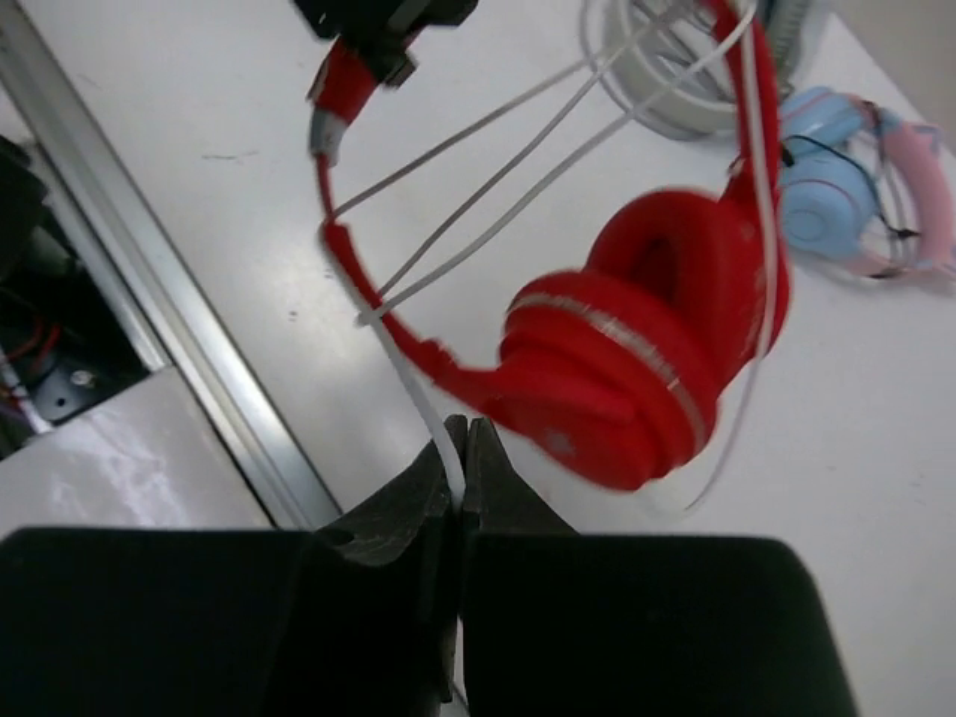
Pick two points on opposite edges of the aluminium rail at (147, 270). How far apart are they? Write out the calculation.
Actual span ≈ 3.9 cm
Edge pixels: (127, 284), (175, 253)
Span in the image = √((175 − 127)² + (284 − 253)²) = 57 px
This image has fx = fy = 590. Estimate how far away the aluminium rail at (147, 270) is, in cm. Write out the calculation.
Depth = focal length × actual span / span in the image = 590 × 3.9 / 57 = 40.4 cm
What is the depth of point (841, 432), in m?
0.495
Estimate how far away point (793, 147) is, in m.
0.483
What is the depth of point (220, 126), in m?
0.461
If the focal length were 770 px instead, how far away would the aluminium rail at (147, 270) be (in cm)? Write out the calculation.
Depth = focal length × actual span / span in the image = 770 × 3.9 / 57 = 52.7 cm
